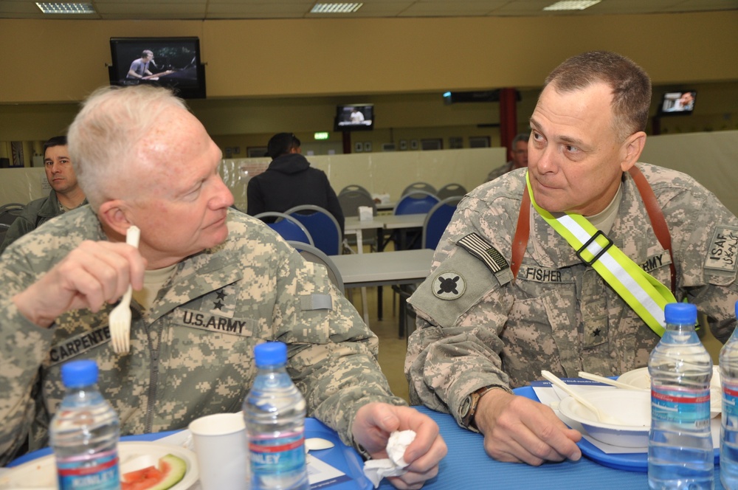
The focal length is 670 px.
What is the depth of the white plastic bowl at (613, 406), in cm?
112.3
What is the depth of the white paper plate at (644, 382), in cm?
129.9
